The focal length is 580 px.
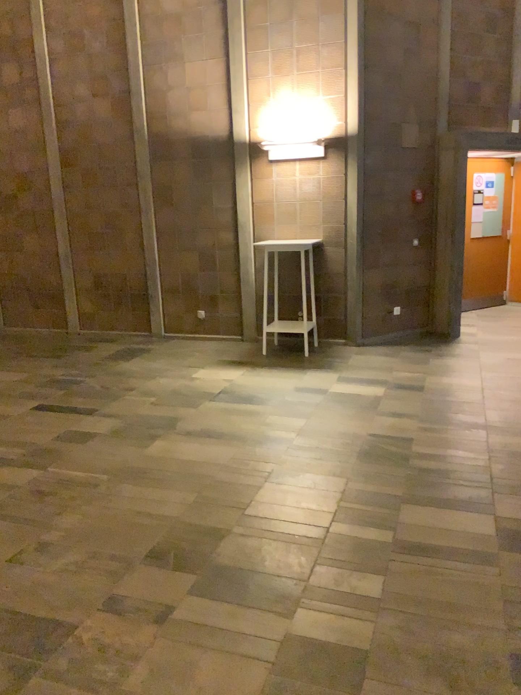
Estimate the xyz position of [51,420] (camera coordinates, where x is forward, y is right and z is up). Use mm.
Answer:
(4352, -1569, -611)

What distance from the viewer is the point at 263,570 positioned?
2480 millimetres

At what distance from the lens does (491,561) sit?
8.09ft

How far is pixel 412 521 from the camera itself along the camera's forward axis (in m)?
2.81

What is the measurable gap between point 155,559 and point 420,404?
102 inches

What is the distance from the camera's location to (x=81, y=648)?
2.06 metres

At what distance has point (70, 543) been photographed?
2717mm

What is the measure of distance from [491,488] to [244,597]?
1.55m

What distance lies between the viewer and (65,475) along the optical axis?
3.44 metres

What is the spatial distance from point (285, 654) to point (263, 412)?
244cm

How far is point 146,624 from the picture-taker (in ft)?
7.09

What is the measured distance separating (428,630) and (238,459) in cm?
169

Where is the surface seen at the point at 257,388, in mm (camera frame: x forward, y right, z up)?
(4973, -14, -417)

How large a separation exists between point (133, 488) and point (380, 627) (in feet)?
5.30

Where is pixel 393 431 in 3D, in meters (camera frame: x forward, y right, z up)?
(3.94, 0.92, -0.63)

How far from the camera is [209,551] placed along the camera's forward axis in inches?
103

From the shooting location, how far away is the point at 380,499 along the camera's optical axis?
9.96ft
